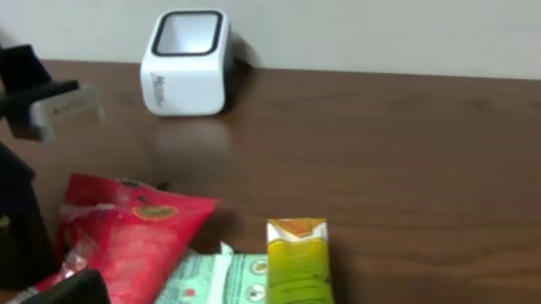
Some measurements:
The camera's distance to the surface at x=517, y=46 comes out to 53.3 centimeters.
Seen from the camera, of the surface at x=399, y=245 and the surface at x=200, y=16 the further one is the surface at x=200, y=16.
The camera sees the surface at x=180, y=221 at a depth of 32.1 centimeters.
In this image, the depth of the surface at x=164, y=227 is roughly 31.6 centimeters.
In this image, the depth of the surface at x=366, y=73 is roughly 59.8 centimeters.
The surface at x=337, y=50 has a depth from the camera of 59.7 centimeters.
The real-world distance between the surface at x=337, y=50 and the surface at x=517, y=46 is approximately 22.4 centimeters.
